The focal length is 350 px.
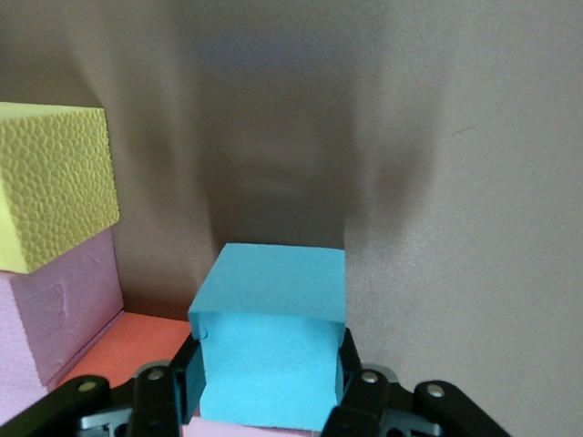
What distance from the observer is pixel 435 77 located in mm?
143

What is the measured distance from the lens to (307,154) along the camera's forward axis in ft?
0.535

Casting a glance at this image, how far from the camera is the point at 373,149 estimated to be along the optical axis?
0.518 feet

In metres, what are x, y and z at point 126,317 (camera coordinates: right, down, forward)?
(-0.103, 0.058, 0.215)

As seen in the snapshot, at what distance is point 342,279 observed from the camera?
153 millimetres

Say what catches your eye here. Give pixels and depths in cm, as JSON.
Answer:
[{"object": "light blue foam cube", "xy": [271, 333], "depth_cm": 13.3}]

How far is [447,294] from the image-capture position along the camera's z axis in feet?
0.588

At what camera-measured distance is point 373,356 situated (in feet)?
0.661

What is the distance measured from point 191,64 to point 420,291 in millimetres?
155

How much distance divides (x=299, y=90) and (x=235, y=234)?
0.079 m

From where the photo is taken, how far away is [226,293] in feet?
0.460

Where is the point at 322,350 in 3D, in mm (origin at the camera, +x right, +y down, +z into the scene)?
(11, 49, 134)

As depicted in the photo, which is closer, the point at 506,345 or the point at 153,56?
the point at 153,56

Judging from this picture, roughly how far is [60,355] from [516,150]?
0.230 m

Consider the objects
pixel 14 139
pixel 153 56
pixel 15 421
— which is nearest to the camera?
pixel 15 421

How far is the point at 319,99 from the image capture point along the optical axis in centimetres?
15.3

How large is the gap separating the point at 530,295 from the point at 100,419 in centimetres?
18.8

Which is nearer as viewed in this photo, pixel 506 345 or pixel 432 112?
pixel 432 112
